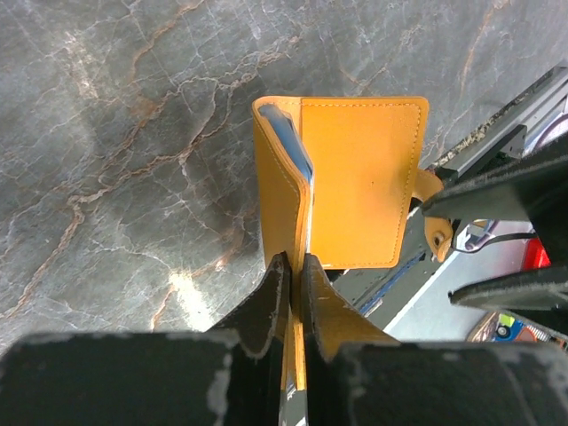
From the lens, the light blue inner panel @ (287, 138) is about 132 millimetres away.
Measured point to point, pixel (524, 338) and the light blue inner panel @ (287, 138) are 815 millimetres apart.
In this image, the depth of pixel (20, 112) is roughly 131 millimetres.
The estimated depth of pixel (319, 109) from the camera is 171 millimetres.
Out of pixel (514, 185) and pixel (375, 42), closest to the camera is pixel (514, 185).
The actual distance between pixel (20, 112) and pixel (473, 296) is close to 175 millimetres.
